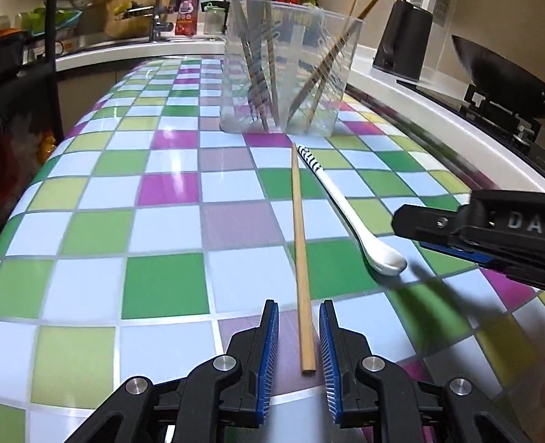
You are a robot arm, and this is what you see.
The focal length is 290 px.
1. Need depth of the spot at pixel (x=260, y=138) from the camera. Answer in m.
0.317 m
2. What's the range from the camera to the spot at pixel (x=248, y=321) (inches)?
5.5 in
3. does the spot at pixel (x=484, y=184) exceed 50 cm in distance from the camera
No
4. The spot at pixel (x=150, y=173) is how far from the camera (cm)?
23.3 cm
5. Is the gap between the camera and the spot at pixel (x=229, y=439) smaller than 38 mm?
No
